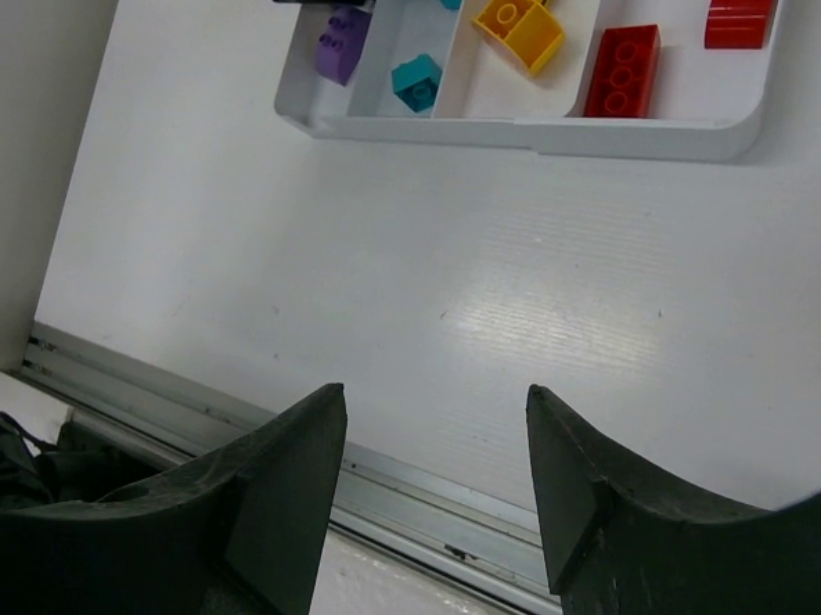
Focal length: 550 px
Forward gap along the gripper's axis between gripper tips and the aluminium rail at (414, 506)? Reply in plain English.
70 mm from the fingertips.
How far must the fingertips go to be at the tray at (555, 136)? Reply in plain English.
243 mm from the fingertips.
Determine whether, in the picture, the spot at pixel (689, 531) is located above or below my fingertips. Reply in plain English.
In the picture, the spot at pixel (689, 531) is below the fingertips.
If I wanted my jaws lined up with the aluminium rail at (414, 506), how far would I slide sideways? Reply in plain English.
24 mm to the left or so.
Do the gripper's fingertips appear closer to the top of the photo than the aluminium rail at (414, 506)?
Yes.
